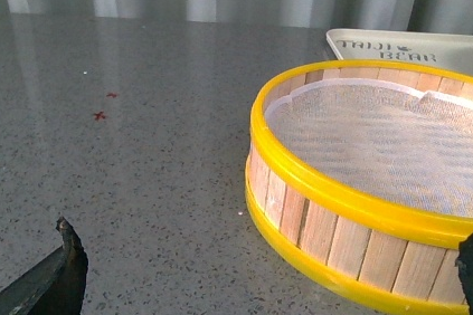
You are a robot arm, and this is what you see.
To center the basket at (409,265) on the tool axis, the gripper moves 8.0 cm right and 8.3 cm down.
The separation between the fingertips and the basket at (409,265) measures 14.3 cm.
